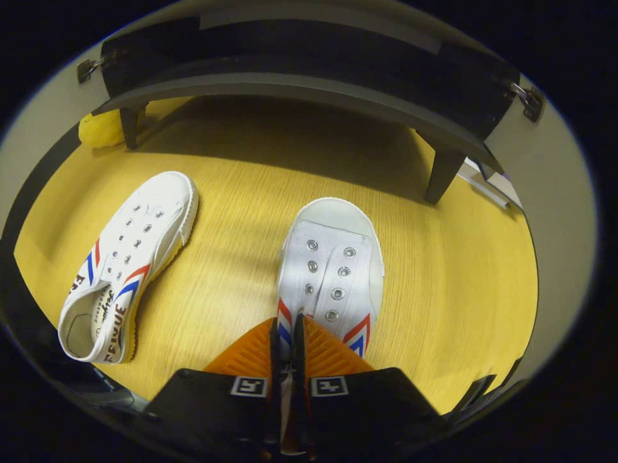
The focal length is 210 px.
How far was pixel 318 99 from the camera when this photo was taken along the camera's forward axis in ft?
0.423

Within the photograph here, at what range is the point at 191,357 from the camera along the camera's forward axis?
0.118 m

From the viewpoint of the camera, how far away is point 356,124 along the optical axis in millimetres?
305

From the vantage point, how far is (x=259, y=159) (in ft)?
0.743

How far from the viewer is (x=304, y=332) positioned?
112mm

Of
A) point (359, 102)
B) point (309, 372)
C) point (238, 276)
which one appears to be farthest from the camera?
point (238, 276)

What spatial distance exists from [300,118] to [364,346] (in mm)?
348

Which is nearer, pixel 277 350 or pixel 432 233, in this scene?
pixel 277 350

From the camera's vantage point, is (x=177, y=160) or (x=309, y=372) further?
(x=177, y=160)

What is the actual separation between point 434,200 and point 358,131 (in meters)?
0.170

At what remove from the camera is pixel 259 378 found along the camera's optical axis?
0.208 ft

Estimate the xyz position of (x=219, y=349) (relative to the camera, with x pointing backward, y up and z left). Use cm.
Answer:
(-12.8, -10.8, 6.9)

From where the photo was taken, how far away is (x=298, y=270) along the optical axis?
14.0 centimetres

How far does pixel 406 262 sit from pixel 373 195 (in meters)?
0.093

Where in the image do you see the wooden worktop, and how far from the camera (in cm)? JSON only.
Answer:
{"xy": [235, 211], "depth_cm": 18.9}

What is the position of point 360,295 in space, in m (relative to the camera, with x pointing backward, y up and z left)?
(-0.138, -0.052, -0.038)

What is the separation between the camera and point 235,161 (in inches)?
8.68

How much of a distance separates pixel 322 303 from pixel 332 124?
0.299 metres
